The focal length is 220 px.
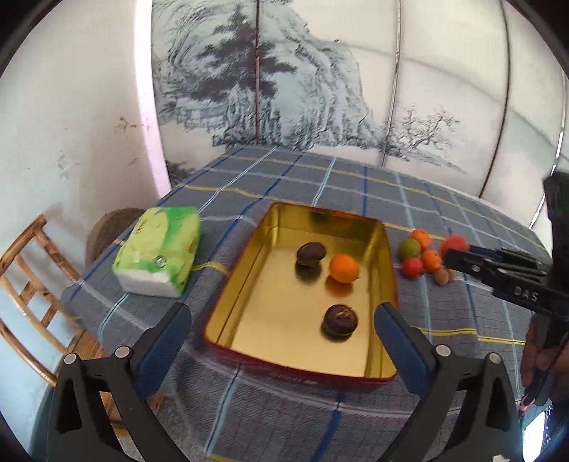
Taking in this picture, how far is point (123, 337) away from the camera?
19.6 cm

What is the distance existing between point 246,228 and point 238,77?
0.670 meters

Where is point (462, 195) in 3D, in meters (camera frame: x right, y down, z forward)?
(0.623, -0.162, 0.561)

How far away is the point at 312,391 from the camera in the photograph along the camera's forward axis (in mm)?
175

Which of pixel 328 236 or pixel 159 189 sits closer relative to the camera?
pixel 328 236

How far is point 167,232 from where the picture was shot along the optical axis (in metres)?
0.260

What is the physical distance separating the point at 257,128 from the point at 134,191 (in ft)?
2.160

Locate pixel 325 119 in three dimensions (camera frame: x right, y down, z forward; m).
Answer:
(0.154, -0.448, 0.700)

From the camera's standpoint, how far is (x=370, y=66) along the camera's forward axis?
53.1 centimetres

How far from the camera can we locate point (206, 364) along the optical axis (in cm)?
19.1

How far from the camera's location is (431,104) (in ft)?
1.783

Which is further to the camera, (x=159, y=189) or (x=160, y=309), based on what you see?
(x=159, y=189)

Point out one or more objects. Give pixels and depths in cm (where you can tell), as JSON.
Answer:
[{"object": "tin", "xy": [298, 370], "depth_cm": 15.1}, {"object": "small red fruit", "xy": [411, 267], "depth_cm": 27.5}, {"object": "wooden chair", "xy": [32, 284]}, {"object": "green tissue pack", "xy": [158, 250], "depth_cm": 24.1}, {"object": "green fruit", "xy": [409, 248], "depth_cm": 29.7}]

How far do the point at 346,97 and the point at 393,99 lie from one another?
175 millimetres

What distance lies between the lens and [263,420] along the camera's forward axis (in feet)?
0.497

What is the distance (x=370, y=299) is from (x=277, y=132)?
2.359ft

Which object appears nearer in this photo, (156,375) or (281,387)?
(156,375)

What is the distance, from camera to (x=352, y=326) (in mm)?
212
